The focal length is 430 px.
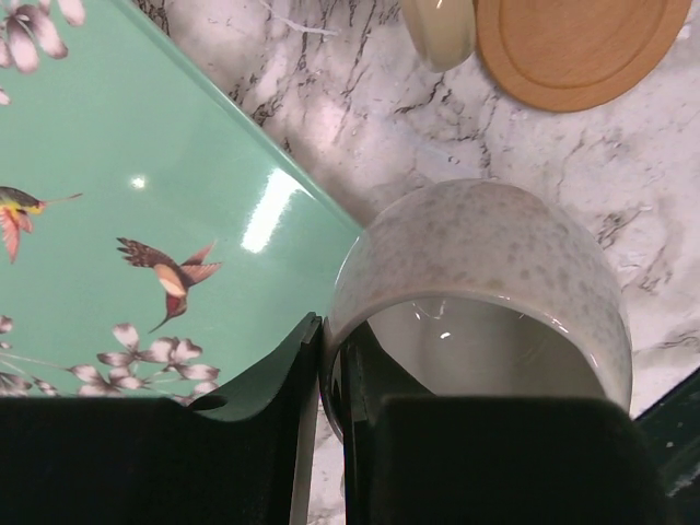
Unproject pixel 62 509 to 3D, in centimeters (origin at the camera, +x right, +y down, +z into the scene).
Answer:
(-2.0, 1.6, 2.9)

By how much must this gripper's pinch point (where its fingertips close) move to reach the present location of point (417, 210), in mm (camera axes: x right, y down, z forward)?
(27, -36, -18)

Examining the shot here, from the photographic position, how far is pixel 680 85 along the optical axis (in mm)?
200

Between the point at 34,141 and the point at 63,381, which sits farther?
the point at 63,381

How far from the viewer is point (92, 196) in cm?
24.5

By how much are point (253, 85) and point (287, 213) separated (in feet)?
0.223

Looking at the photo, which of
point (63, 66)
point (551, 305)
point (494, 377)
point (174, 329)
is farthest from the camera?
point (174, 329)

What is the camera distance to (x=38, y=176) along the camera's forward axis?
242 mm

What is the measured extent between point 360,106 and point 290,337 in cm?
14.5

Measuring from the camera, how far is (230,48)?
0.686 ft

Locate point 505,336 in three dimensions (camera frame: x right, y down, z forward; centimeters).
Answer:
(6.1, 2.8, 17.3)

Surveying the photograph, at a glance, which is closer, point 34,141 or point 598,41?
point 598,41

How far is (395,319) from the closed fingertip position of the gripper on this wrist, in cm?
4.1

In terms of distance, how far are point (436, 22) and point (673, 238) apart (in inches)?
7.54

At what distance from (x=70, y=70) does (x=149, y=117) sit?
4.3 cm

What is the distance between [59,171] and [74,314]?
9.8 cm

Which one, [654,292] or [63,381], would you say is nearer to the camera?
[654,292]

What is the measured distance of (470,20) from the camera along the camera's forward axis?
5.14 inches

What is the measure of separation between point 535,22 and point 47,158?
0.261m

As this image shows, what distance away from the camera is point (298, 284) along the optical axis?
0.856 feet

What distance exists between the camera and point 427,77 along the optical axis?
20.8 centimetres

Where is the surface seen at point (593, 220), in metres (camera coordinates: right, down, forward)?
(0.130, -0.026, 0.232)

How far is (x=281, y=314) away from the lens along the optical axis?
271 millimetres

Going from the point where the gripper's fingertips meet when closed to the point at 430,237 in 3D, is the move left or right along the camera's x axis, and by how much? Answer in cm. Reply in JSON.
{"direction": "right", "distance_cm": 2.8}

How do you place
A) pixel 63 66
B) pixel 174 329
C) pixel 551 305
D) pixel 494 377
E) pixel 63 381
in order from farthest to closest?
pixel 63 381
pixel 174 329
pixel 63 66
pixel 494 377
pixel 551 305

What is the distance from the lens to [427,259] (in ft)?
0.367

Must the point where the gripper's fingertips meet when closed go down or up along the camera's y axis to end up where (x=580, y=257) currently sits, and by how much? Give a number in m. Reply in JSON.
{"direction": "up", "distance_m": 0.021}
